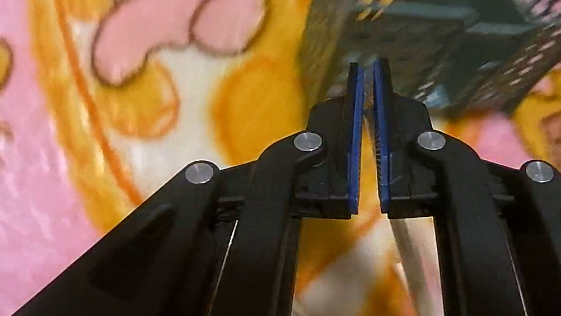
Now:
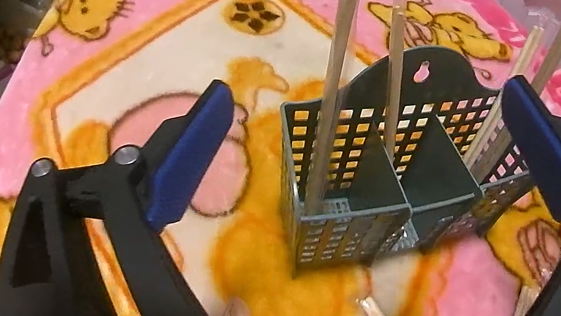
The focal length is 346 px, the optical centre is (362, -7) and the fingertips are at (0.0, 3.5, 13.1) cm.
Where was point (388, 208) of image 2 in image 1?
[446, 13]
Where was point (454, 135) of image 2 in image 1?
out of view
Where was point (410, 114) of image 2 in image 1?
out of view
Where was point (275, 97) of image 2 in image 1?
out of view
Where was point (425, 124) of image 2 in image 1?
out of view
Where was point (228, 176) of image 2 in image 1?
[243, 14]
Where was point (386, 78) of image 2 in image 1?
out of view
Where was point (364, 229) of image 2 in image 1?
[411, 47]
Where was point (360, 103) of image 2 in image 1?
out of view
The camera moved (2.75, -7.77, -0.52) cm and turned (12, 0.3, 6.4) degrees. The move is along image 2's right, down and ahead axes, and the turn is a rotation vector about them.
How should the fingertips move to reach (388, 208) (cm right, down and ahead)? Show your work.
Match in image 1: (446, 13)
Lens distortion: too large to triangulate
Depth by eye ≈ 15.8 cm
Right of the camera ≈ 1.4 cm
Down from the camera ≈ 11.5 cm
Offset = (right, down, depth) - fingertips = (1.4, 11.5, 15.8) - (0.0, 3.5, 13.1) = (1.4, 8.0, 2.7) cm
Between the fingers? no
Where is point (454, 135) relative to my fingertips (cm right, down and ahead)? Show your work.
Match in image 1: out of view, so can't triangulate
Depth by eye ≈ 25.7 cm
Right of the camera ≈ 7.5 cm
Down from the camera ≈ 11.6 cm
Offset = (right, down, depth) - fingertips = (7.5, 11.6, 25.7) - (0.0, 3.5, 13.1) = (7.5, 8.1, 12.6) cm
Between the fingers? no
